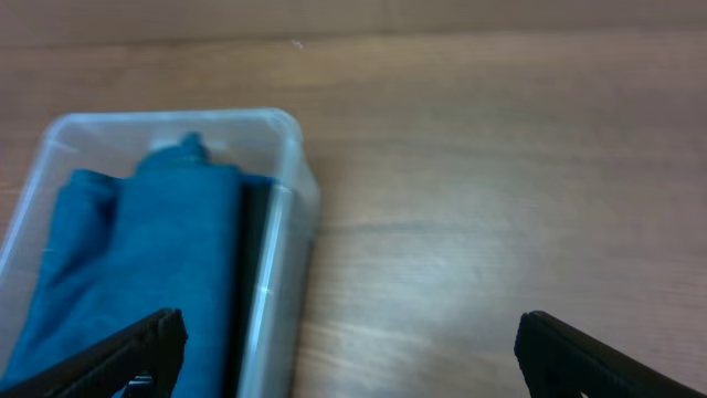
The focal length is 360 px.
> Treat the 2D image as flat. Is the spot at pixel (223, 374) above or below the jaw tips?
Below.
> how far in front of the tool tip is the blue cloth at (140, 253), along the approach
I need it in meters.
0.185 meters.
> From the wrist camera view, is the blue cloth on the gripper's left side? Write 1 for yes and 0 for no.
1
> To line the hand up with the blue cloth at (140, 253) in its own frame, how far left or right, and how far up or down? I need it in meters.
Left 0.181 meters; down 0.100 meters.
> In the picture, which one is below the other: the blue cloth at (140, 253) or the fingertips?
The fingertips.
